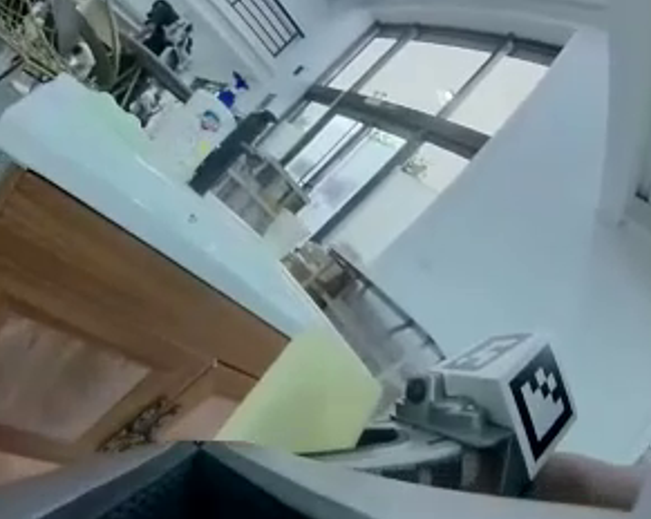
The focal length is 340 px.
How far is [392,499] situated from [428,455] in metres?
0.128

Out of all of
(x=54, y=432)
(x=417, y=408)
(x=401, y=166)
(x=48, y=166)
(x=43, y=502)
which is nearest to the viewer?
(x=43, y=502)

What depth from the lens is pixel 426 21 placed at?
16.351 feet

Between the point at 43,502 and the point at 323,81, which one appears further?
the point at 323,81

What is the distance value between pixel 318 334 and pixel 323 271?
254.6cm

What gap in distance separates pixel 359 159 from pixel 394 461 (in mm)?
4399

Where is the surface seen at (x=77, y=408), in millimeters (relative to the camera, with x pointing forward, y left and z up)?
(291, 270, -175)

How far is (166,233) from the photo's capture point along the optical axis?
0.238m

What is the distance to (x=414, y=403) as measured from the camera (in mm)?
237

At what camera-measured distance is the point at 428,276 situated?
9.488 feet

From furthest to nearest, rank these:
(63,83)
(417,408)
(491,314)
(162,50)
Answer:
(162,50) → (491,314) → (63,83) → (417,408)

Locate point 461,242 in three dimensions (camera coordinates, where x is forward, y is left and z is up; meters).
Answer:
(2.904, -1.118, 0.139)

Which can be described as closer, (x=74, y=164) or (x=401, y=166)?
(x=74, y=164)

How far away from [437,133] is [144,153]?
13.106 ft

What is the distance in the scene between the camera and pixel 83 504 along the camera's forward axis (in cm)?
5.0

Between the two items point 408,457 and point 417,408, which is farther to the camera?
point 417,408

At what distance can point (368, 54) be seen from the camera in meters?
5.415

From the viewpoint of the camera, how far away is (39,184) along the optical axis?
16.3 cm

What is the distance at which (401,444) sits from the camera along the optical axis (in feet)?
0.652

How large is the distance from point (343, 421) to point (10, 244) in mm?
257

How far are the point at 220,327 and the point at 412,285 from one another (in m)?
2.707

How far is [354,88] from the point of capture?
5.057m

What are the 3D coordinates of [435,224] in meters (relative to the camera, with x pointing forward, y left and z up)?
(3.100, -0.956, 0.298)
